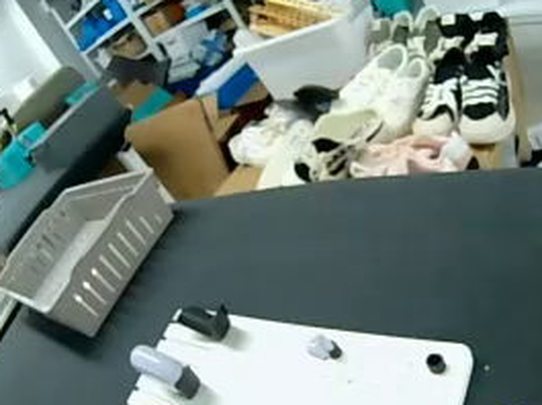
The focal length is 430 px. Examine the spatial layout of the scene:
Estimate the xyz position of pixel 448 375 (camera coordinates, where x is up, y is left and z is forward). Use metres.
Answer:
(-0.109, -0.111, 0.241)

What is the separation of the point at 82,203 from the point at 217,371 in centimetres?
55.7

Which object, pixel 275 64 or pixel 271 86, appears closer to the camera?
pixel 275 64

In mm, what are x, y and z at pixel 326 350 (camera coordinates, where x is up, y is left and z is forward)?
(-106, -38, 293)

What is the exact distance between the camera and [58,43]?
14.502ft

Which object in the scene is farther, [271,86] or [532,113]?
[532,113]

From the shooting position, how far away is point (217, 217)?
1.828 ft

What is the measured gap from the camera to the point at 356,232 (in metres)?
0.40

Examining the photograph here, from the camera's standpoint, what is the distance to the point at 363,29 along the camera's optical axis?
1194 millimetres

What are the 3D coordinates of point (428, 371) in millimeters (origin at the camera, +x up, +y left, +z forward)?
(-109, -101, 251)

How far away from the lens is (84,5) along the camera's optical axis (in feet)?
13.66

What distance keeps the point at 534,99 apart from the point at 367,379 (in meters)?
1.82

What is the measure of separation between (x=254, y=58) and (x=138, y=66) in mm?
2982

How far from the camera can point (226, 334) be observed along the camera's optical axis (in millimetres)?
374

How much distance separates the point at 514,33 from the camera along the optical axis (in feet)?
7.07

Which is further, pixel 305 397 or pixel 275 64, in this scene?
pixel 275 64

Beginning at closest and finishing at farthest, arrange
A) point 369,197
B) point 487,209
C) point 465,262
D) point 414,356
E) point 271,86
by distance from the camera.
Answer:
point 414,356 → point 465,262 → point 487,209 → point 369,197 → point 271,86

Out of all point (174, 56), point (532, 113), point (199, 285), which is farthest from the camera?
point (174, 56)

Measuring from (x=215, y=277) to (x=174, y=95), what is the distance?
10.981 ft

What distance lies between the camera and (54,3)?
4.30 m

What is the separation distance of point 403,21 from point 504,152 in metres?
0.61

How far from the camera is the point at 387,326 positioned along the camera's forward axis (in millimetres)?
305

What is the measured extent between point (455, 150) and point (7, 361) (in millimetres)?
854
